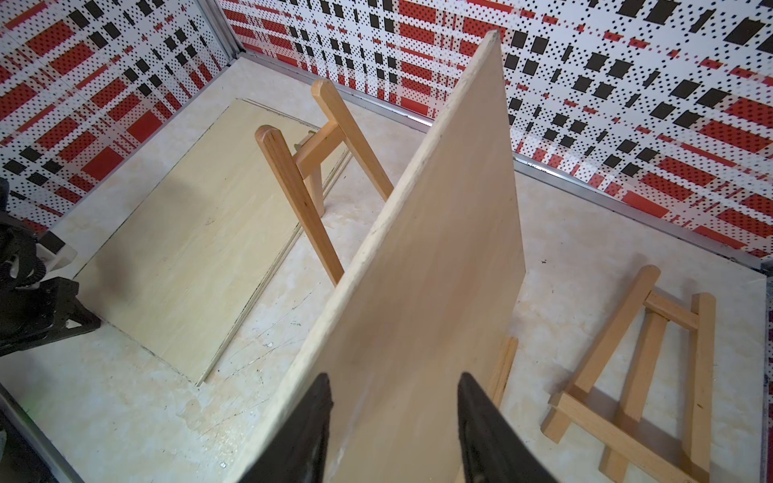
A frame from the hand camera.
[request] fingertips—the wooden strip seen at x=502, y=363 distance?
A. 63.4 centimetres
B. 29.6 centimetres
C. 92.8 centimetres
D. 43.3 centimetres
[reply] B.
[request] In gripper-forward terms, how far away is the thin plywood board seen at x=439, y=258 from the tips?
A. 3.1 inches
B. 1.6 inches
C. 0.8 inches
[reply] A.
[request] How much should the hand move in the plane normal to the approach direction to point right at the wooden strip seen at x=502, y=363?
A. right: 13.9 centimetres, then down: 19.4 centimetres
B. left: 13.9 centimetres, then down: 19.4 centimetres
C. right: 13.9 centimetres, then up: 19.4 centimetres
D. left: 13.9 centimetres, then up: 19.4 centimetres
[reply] A.
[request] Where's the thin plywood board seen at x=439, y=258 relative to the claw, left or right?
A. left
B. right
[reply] B.
